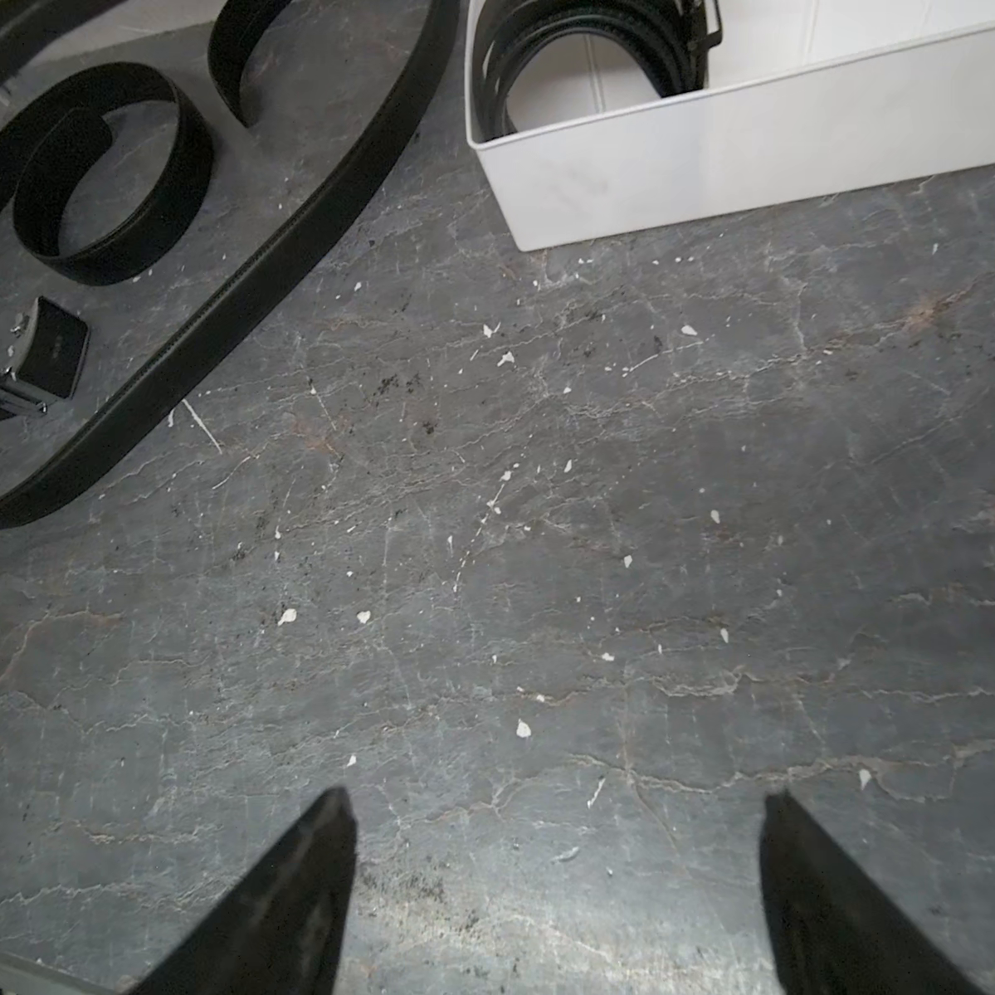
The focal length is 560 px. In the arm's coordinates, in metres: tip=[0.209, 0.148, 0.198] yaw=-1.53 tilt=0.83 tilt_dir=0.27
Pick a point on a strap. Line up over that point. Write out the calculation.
Strap: pixel (224, 319)
Going straight down, the gripper lands at: (663, 746)
Gap right in the picture: about -0.288 m
Gap up in the picture: about 0.251 m
Picture right, in the arm's axes = (cos(yaw), sin(yaw)) = (cos(-1.53), sin(-1.53)) = (0.041, -0.999)
Picture up, in the arm's axes = (-sin(yaw), cos(yaw)) = (0.999, 0.041)
Move = gap right * picture right + gap up * picture up = -0.288 * (0.041, -0.999) + 0.251 * (0.999, 0.041) = (0.239, 0.298) m
Target = tip + move = (0.209, 0.148) + (0.239, 0.298) = (0.448, 0.446) m
Length of the move = sqrt(0.239^2 + 0.298^2) = 0.382 m
Lined up to begin with (within 0.02 m)? 0.382 >= 0.02, so no
